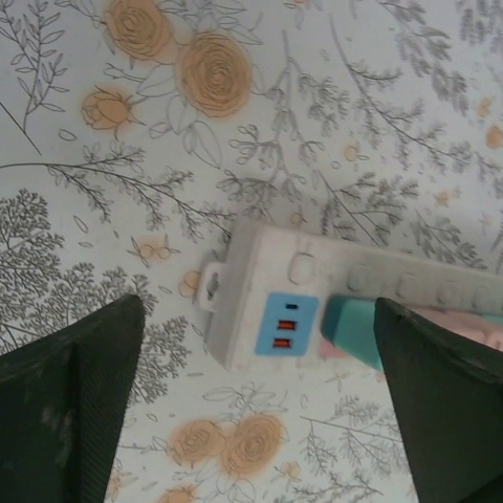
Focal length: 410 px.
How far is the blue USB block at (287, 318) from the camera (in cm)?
22.1
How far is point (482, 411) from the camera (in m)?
0.076
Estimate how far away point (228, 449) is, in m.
0.256
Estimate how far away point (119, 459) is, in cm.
22.1
